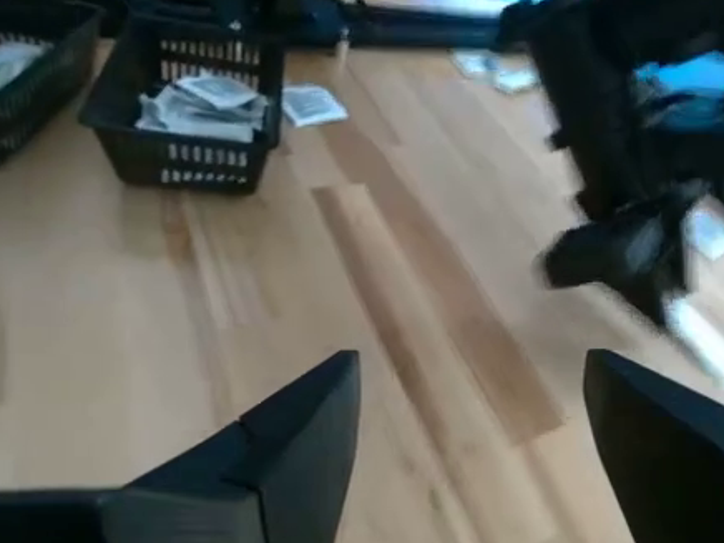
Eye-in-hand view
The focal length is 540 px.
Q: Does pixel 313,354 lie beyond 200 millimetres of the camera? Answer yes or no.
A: Yes.
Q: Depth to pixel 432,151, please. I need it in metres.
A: 0.478 metres.
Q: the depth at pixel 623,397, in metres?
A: 0.083 metres.
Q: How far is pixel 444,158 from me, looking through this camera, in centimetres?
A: 47.3 centimetres.
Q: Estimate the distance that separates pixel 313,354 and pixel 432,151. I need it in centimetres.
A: 24.5 centimetres.
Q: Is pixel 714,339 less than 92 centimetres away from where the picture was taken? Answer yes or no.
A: Yes.
